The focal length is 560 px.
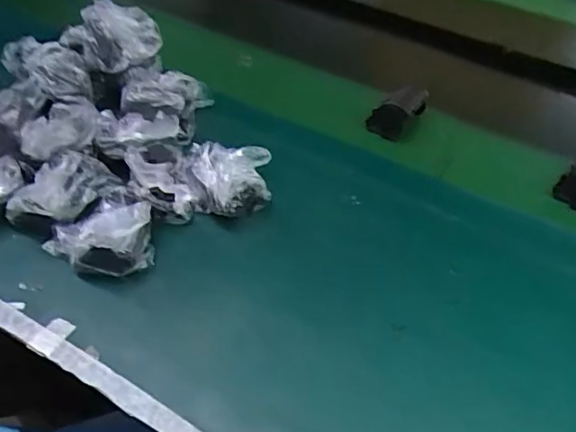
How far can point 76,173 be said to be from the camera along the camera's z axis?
524 millimetres

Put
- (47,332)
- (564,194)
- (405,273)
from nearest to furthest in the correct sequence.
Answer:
(47,332) → (405,273) → (564,194)

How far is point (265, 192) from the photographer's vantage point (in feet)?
1.76

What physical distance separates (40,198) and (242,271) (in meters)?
0.19

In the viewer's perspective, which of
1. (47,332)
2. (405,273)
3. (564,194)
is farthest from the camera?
(564,194)

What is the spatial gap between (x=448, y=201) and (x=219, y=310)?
0.822ft

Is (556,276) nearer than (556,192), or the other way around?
(556,276)

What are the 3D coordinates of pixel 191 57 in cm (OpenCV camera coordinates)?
(-14.6, -23.9, 84.2)

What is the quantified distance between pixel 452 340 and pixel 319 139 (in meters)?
0.26

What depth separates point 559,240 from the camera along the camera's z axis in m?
0.51

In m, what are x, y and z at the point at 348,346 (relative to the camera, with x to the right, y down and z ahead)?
(0.052, 0.112, 0.482)

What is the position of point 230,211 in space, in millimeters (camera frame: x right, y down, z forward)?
(-53, -5, 519)

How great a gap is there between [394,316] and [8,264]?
344mm

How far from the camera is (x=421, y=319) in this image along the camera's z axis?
0.48m

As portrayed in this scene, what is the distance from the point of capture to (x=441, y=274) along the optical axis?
0.51m

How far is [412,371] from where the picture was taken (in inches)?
18.59

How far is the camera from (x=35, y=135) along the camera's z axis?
0.53m

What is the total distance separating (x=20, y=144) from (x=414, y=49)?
0.58 m

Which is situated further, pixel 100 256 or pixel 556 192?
pixel 556 192

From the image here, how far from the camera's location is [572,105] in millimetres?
790

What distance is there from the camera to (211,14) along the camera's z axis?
1.06m

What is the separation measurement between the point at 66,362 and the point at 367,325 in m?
0.25

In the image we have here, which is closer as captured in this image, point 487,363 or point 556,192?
point 487,363
